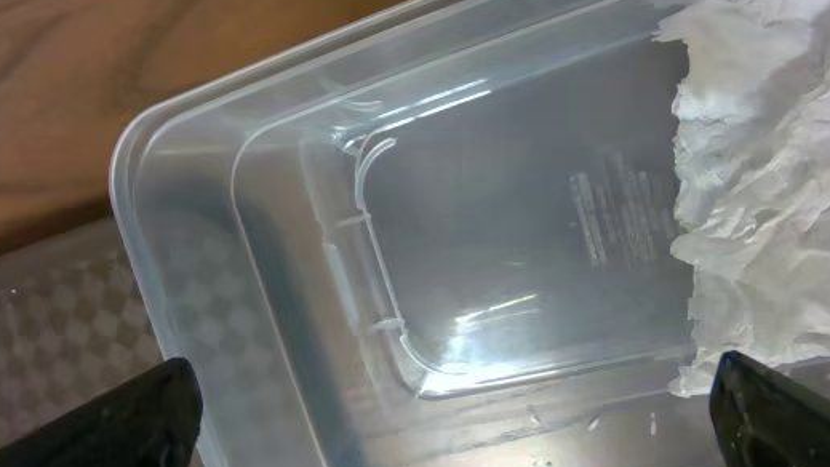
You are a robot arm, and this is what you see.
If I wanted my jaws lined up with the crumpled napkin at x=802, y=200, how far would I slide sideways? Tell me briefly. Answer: 10.4 cm to the right.
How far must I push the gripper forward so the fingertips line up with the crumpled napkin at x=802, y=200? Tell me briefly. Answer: 6.8 cm.
